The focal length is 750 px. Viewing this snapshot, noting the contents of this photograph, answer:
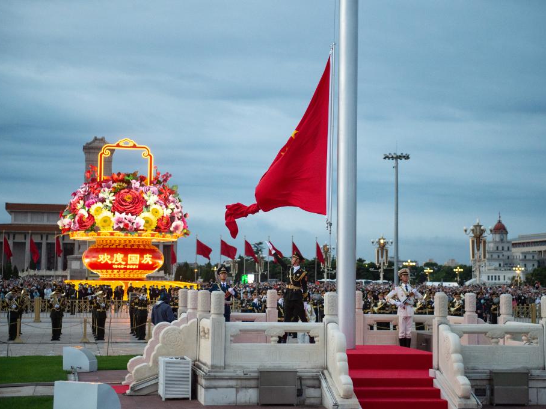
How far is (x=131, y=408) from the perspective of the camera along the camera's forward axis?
11.5 metres

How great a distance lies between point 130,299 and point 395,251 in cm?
1877

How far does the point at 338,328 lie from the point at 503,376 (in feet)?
9.07

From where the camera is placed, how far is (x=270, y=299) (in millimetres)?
15814

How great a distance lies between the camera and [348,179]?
11746mm

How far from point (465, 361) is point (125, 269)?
1254 inches

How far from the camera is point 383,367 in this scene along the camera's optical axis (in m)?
12.0

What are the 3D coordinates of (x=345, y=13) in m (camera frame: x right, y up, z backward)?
(1.17, 3.08, -12.04)

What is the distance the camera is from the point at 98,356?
20158 mm

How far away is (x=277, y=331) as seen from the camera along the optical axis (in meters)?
11.7

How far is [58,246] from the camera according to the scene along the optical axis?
196 feet

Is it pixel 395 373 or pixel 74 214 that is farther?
pixel 74 214

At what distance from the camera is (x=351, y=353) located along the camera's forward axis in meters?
12.0

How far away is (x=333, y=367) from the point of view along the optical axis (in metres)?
11.2

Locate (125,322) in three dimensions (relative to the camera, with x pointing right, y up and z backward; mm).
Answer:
(-6637, -5348, -33819)

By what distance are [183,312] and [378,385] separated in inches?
241

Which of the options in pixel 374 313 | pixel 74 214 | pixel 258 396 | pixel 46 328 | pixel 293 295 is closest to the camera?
pixel 258 396

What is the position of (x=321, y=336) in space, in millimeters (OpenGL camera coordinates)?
(747, -2031, -11524)

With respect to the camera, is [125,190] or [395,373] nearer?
[395,373]

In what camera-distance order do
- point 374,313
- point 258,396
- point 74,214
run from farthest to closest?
point 74,214
point 374,313
point 258,396

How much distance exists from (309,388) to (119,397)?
3.34 meters

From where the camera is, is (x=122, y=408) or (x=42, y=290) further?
(x=42, y=290)

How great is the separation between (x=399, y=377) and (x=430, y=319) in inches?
138
